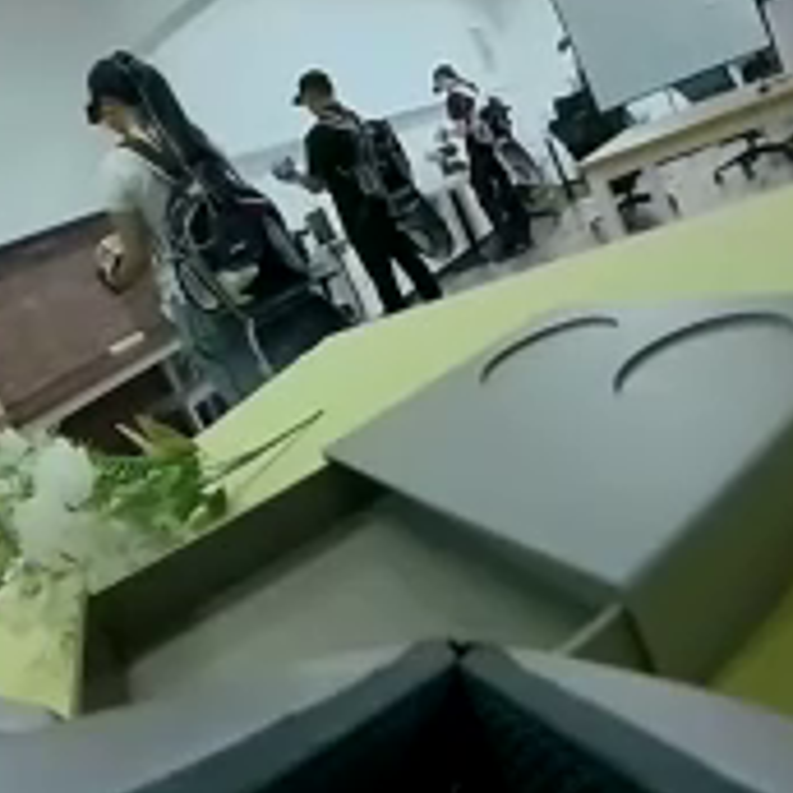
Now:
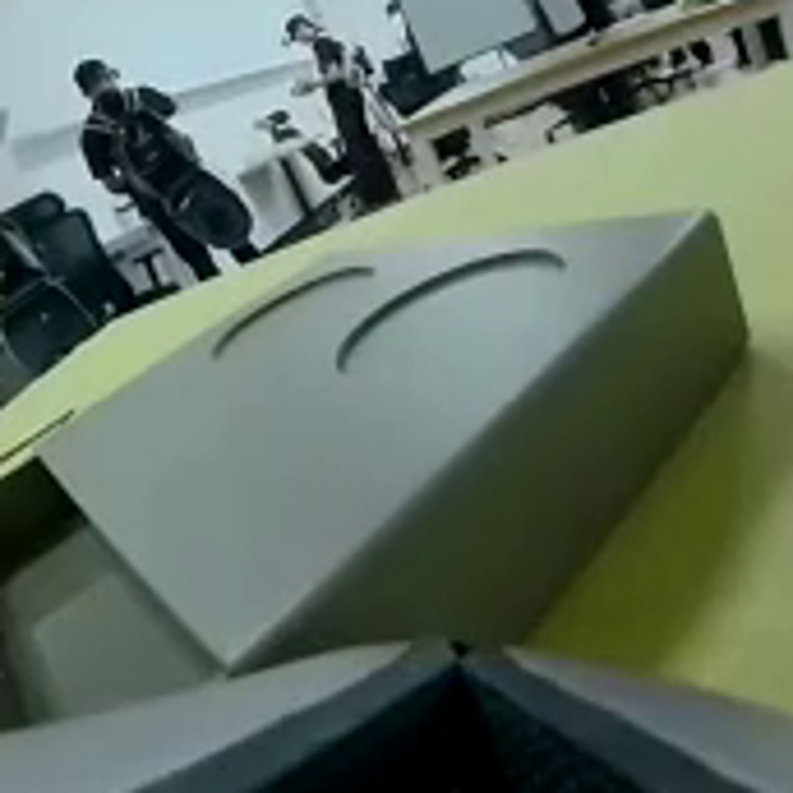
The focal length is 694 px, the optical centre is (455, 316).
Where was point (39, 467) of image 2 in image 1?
[340, 470]
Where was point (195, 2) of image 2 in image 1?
[375, 36]
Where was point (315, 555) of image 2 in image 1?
[652, 519]
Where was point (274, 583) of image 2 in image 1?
[625, 535]
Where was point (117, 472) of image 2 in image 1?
[440, 466]
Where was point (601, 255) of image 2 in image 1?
out of view
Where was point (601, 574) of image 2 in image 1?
out of view
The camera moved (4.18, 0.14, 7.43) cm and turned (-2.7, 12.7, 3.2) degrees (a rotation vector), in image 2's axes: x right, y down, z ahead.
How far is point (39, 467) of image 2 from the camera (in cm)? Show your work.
Same point in image 1: (340, 470)
Lens distortion: too large to triangulate
Depth by eye ≈ 27.4 cm
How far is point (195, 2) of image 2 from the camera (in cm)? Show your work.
Same point in image 1: (375, 36)
Lens distortion: too large to triangulate
Depth by eye ≈ 474.6 cm
